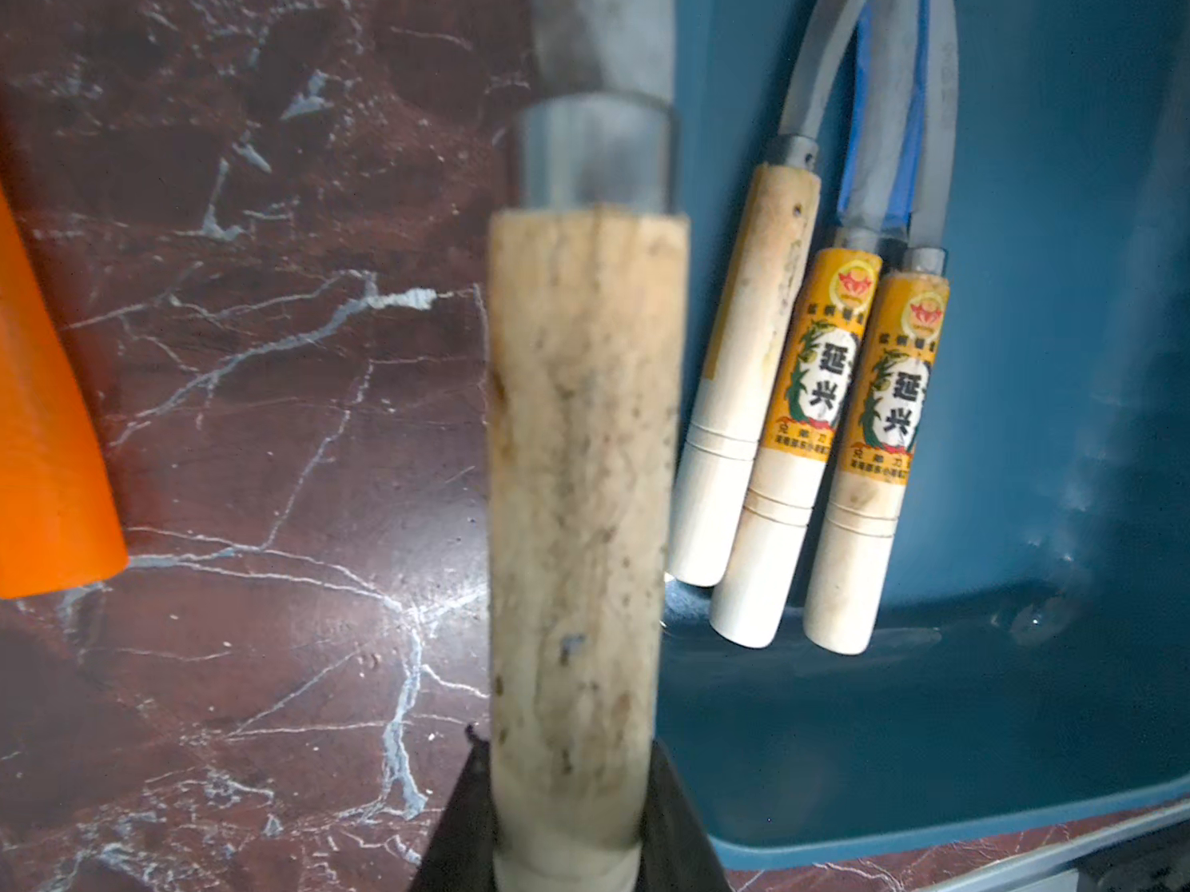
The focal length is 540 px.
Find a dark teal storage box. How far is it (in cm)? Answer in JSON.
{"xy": [1109, 591], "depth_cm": 23.4}
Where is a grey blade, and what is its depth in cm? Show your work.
Pixel: (603, 25)
Opposite edges: (534, 42), (674, 42)
Apparent size = 674 - 534 = 140 px
Actual size ≈ 1.3 cm
Depth = focal length * actual size / apparent size = 540 * 1.3 / 140 = 5.0 cm
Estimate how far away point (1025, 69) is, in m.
0.190
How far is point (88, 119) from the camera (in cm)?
14.3
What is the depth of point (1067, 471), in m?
0.235
